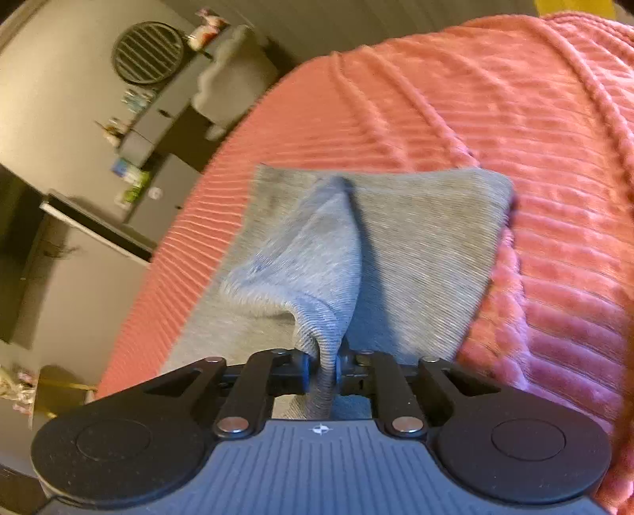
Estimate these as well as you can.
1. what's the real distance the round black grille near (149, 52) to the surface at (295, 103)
Approximately 156.6 cm.
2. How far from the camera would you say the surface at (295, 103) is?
Approximately 39.6 cm.
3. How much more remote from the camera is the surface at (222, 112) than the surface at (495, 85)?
Approximately 90.8 cm.
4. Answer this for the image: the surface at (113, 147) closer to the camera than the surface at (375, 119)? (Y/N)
N.
